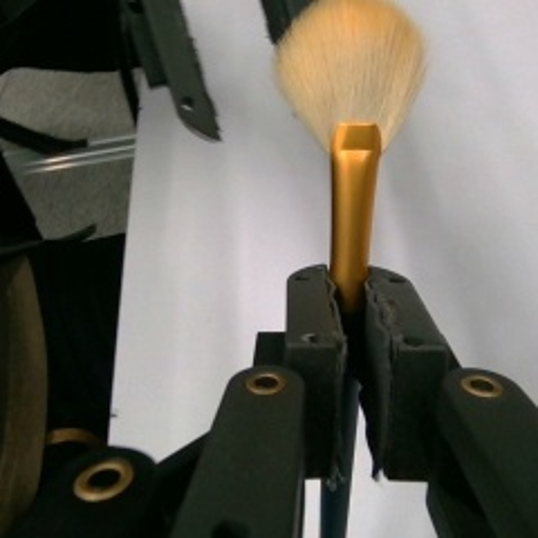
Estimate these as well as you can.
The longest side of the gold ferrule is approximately 1.4 inches.
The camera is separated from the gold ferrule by 3.4 inches.
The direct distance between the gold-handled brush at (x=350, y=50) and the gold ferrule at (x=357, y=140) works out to 0.7 inches.
